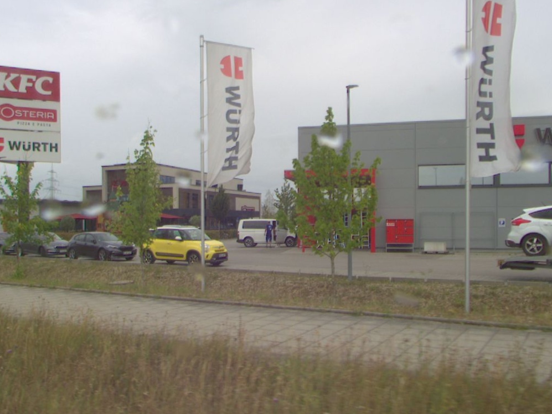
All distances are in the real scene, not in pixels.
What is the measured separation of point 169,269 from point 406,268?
945cm

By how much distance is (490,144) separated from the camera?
11.9m

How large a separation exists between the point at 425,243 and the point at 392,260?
157 inches

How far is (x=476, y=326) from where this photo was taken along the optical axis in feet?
23.8

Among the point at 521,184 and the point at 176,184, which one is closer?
the point at 521,184

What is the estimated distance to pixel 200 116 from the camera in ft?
49.0

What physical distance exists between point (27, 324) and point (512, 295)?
11961 mm

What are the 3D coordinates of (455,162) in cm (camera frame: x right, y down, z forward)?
(931, -222, 2906)

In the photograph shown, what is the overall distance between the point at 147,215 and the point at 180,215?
154 ft

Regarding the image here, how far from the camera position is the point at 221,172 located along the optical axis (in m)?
15.2

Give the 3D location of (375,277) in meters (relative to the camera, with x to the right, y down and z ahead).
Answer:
(3.13, 2.16, 17.42)

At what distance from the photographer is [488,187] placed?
2884cm

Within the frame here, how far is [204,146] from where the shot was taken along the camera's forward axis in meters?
15.0

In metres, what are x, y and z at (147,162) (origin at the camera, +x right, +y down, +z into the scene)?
(-4.14, -1.37, 17.22)

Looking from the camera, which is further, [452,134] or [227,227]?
[227,227]

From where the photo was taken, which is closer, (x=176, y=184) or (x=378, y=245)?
(x=378, y=245)

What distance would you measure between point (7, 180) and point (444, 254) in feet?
66.9

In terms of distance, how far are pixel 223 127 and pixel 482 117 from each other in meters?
6.61

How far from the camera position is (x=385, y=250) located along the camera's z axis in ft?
97.4

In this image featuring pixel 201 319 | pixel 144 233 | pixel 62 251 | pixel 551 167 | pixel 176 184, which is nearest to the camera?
pixel 201 319

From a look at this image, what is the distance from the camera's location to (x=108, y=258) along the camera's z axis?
25574 millimetres

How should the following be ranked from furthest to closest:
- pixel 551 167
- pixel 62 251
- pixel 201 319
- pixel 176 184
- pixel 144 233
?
pixel 176 184 → pixel 62 251 → pixel 551 167 → pixel 144 233 → pixel 201 319

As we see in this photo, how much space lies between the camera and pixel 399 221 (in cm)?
2890
